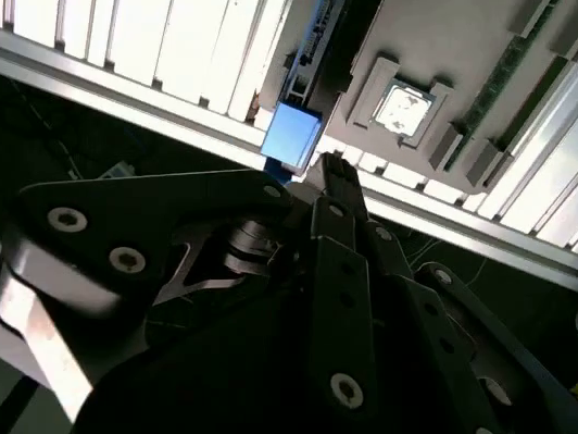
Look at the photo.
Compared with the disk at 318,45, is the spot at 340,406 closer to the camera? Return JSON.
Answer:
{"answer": true}
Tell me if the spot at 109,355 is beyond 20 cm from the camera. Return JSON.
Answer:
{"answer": false}
